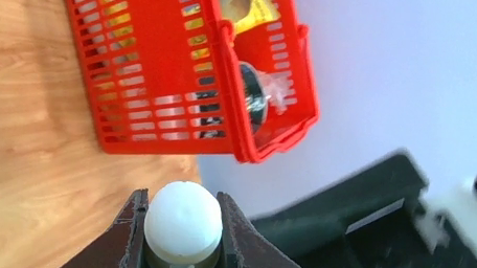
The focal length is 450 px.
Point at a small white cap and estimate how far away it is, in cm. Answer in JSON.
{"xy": [181, 224], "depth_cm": 9.5}
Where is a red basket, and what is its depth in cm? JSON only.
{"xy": [162, 51], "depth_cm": 53.8}
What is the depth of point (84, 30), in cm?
60.8
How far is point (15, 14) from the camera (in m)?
0.544
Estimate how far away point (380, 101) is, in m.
0.758
